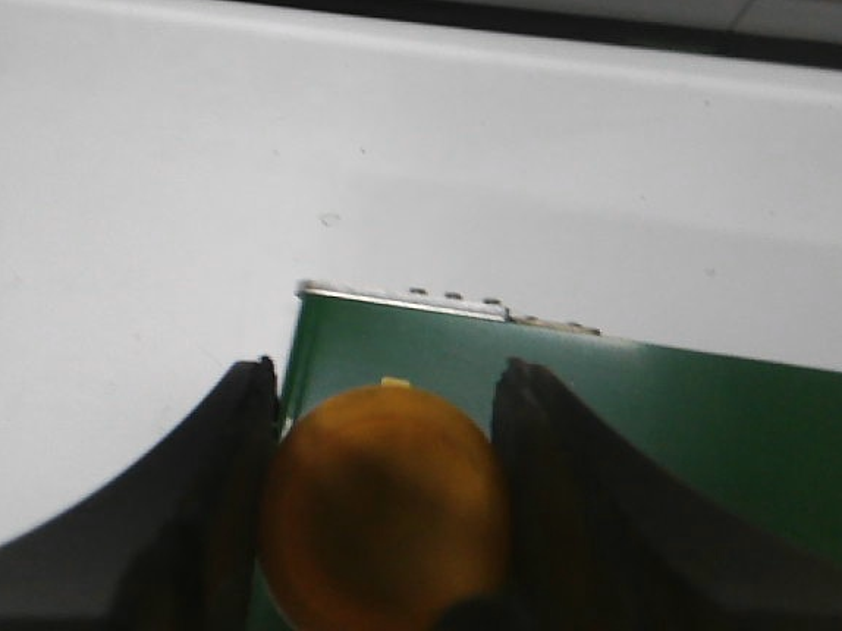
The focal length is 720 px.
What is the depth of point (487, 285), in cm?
33.5
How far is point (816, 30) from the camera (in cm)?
35.0
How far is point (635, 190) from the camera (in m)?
0.346
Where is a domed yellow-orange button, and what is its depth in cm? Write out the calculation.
Position in the image: (383, 514)
Edge pixels: (261, 507), (508, 507)
Size in the image = 508 − 261 = 247 px
Real size ≈ 3.8 cm
Depth = focal length × real size ÷ size in the image = 720 × 3.8 ÷ 247 = 11.1 cm
